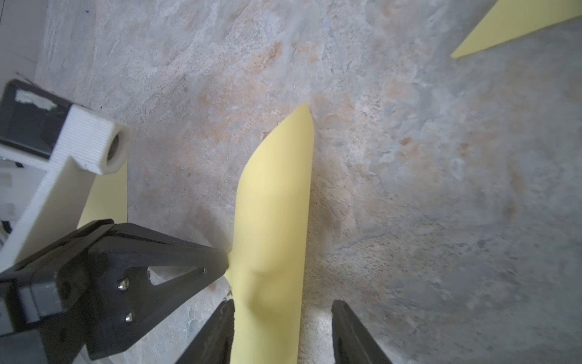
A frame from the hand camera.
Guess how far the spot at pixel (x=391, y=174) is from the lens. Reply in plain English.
The distance from the camera to the spot at pixel (x=391, y=174) is 12.1 centimeters.
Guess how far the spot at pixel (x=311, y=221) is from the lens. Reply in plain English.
The distance from the camera to the spot at pixel (x=311, y=221) is 14.1 centimeters.
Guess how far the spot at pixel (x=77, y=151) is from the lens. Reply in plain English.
The distance from the camera to the spot at pixel (x=77, y=151) is 11.5 centimeters.
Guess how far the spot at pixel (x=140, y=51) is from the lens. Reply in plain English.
The distance from the camera to the spot at pixel (x=140, y=51) is 25.4 centimeters.
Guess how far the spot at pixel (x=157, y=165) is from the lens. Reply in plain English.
The distance from the camera to the spot at pixel (x=157, y=165) is 22.1 centimeters.
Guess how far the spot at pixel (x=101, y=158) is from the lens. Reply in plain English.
The distance from the camera to the spot at pixel (x=101, y=158) is 11.8 centimeters.
